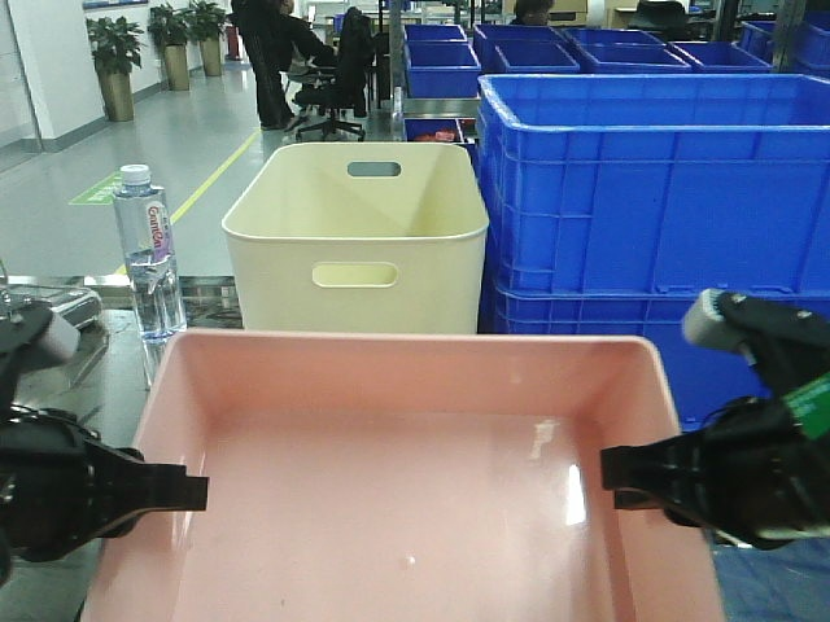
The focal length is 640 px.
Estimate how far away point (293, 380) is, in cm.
46.3
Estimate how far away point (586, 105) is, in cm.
83.2
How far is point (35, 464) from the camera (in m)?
0.303
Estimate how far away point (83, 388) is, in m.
0.769
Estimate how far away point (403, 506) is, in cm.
45.4
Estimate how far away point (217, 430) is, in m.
0.485
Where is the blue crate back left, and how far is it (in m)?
(440, 71), 3.040 m
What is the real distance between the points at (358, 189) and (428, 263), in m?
0.367
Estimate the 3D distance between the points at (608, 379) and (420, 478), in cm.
15.4
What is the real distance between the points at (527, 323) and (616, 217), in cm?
13.1
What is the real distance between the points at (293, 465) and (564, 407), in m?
0.208
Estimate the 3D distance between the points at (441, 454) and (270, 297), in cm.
22.4
